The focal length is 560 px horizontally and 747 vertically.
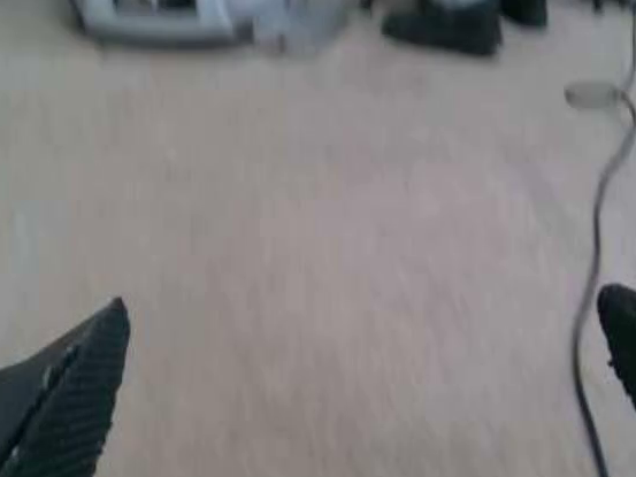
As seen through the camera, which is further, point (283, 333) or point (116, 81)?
point (116, 81)

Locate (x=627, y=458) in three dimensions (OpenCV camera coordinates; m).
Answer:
(0.286, 0.153, 0.509)

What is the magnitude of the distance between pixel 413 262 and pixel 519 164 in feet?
0.971

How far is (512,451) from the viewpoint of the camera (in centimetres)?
50.6

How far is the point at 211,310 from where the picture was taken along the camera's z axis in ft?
2.000

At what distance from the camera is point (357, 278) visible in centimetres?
66.4

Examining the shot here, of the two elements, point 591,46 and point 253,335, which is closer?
point 253,335

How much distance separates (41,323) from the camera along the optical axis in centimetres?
57.8

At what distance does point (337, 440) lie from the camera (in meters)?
0.501

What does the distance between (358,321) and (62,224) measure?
38.2 cm

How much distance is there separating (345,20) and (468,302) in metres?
0.766

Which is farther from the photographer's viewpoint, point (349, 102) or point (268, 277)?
point (349, 102)

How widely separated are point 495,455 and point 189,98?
69.4 centimetres

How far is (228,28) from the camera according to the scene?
1.126m

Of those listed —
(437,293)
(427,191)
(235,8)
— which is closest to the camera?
(437,293)

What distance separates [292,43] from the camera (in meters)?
1.134

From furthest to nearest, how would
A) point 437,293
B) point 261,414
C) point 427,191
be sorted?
point 427,191 → point 437,293 → point 261,414

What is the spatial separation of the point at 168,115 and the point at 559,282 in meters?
0.620

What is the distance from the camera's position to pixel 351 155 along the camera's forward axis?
0.871 metres

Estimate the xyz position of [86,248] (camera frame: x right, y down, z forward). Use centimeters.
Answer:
(-27.8, 1.0, 67.0)

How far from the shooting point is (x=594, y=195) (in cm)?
83.1

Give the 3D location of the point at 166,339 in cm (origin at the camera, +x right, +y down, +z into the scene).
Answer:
(-15.7, 7.9, 57.5)

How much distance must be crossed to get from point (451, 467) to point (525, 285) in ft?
0.820
